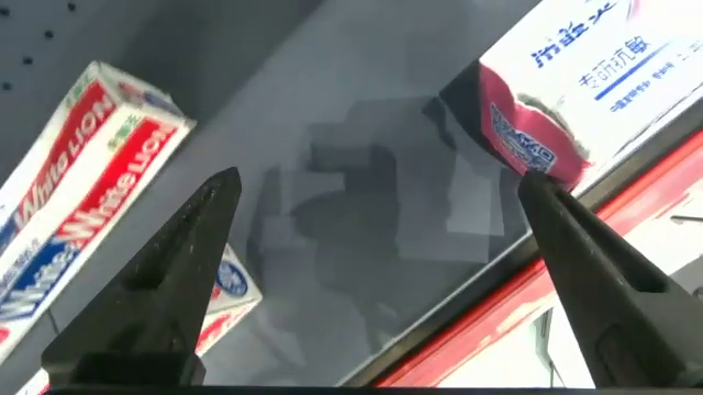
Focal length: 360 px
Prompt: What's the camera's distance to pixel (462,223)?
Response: ~14.7 cm

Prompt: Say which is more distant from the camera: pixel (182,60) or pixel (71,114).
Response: pixel (182,60)

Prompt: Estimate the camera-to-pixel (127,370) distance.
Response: ~6.3 cm

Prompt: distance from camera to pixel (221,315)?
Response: ~15.4 cm

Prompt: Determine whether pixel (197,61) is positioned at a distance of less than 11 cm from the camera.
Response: no

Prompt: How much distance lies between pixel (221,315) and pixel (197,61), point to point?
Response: ~14.6 cm

